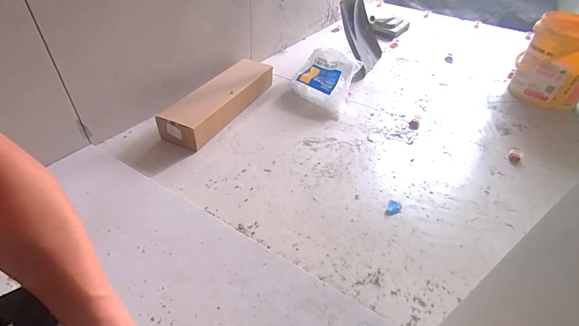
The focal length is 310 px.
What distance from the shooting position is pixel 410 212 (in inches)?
24.74

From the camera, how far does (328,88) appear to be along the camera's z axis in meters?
0.906

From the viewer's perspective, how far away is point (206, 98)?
2.540 ft

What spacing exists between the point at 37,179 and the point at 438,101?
3.514 feet

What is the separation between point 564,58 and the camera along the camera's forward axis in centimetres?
94.4

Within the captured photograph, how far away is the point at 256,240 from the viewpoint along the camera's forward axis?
0.548 m

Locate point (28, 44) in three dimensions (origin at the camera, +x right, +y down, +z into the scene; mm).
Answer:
(-469, -213, 548)

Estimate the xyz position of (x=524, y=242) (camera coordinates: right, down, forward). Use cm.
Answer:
(21.1, 7.1, 27.4)

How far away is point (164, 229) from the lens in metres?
0.541

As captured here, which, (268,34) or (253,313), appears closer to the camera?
(253,313)

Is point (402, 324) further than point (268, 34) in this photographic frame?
No

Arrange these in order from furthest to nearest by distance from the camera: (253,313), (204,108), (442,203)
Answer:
(204,108), (442,203), (253,313)

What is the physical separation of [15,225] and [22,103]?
443mm

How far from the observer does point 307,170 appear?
709 millimetres

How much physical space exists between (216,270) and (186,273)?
1.83 inches

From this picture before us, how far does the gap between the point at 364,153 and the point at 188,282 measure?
1.649 ft

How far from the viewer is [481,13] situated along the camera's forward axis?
89.79 inches

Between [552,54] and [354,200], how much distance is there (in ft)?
2.840

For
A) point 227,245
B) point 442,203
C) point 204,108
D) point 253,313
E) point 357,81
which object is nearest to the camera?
point 253,313

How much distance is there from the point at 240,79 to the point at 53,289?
2.172 feet

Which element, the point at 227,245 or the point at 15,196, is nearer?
the point at 15,196

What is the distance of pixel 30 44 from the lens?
547mm

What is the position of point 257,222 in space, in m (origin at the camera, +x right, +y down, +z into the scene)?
(-0.060, 0.114, 0.581)
